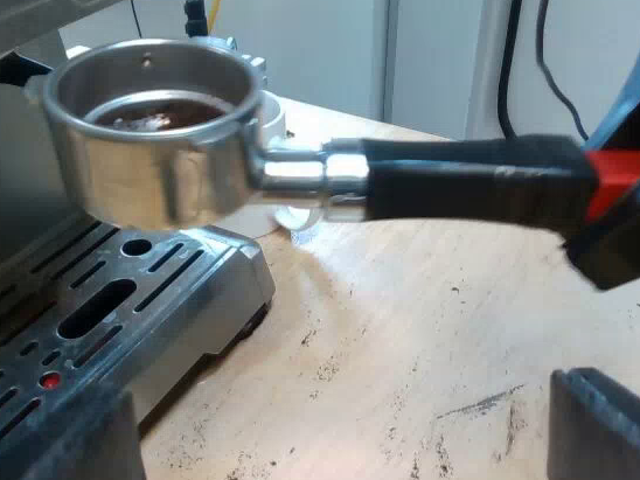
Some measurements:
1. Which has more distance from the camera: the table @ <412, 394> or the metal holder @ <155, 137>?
The table.
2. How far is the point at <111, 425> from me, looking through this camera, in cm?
About 10.4 cm.
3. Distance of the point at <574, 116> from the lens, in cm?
About 137.3 cm.
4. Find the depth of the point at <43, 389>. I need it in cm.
About 36.4 cm.
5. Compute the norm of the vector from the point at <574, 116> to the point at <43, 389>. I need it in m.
About 1.229 m.
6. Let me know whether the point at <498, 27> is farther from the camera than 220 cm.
No.
